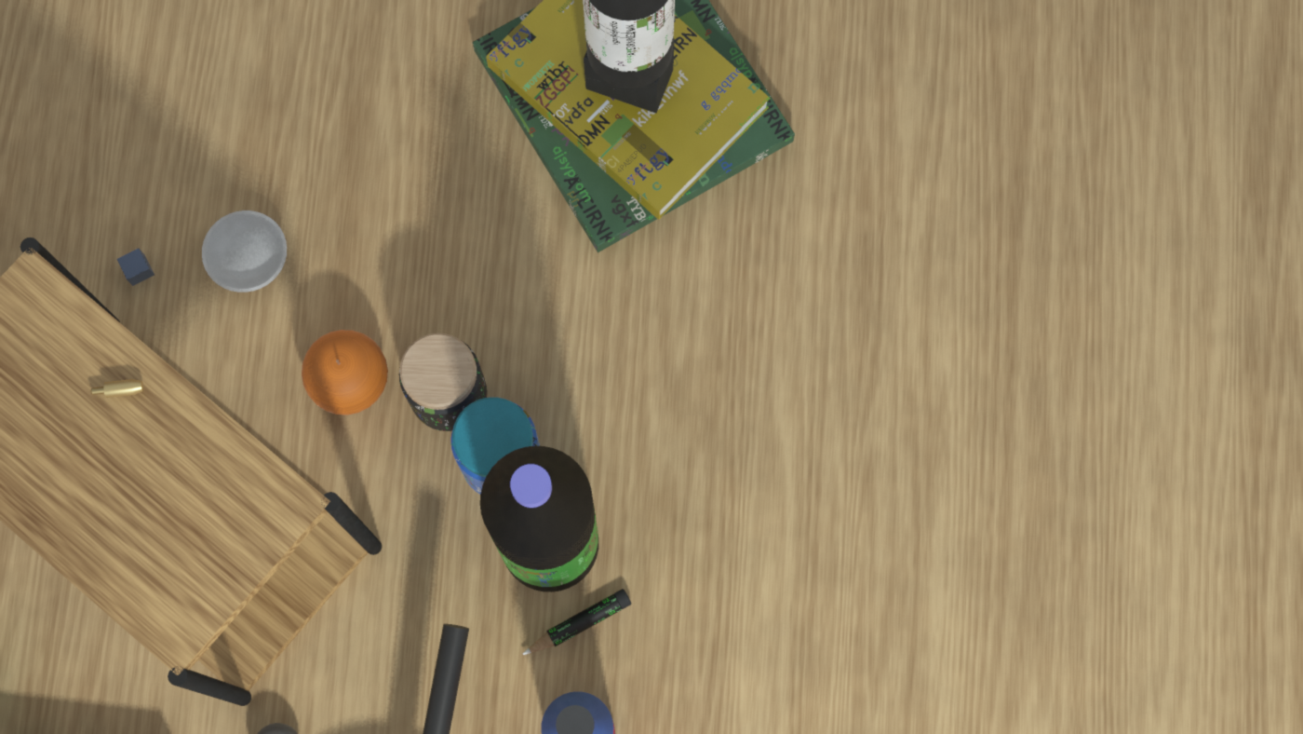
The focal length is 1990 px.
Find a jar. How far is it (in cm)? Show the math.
Position in the image: (489, 436)
Edge pixels: (457, 463), (522, 410)
Size in pixels = sqrt((522 - 457)^2 + (463 - 410)^2) = 84 px
Real size: about 7.0 cm
Distance from the camera = focal length * real size / size in pixels = 1990 * 7.0 / 84 = 165.8 cm
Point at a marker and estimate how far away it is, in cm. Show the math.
Position in the image: (582, 621)
Edge pixels: (523, 653), (628, 596)
Size in pixels = sqrt((628 - 523)^2 + (653 - 596)^2) = 119 px
Real size: about 10.4 cm
Distance from the camera = focal length * real size / size in pixels = 1990 * 10.4 / 119 = 173.9 cm
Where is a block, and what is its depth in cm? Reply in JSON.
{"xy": [135, 266], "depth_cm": 180.9}
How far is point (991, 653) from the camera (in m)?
1.755
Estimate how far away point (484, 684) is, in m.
1.748
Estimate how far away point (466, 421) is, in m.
1.682
